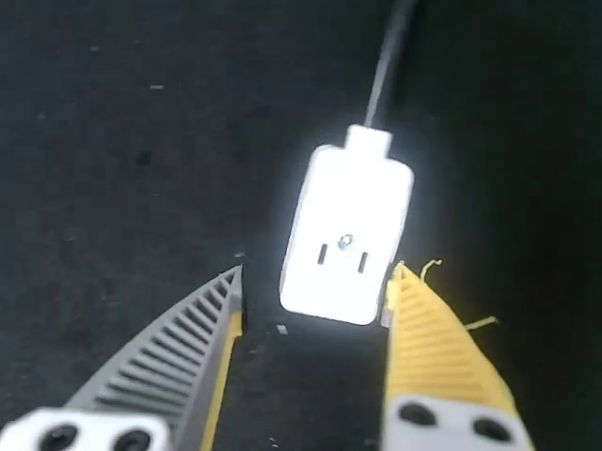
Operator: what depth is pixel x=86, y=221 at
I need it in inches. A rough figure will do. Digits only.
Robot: 6
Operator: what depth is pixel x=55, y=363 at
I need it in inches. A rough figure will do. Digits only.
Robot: 6
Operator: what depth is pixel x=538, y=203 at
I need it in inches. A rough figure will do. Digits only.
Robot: 6
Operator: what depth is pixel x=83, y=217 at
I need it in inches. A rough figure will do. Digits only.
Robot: 6
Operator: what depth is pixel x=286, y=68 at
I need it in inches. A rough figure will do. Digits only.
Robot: 5
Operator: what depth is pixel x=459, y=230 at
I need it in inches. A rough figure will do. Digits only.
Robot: 6
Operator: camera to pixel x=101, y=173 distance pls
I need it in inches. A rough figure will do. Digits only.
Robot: 6
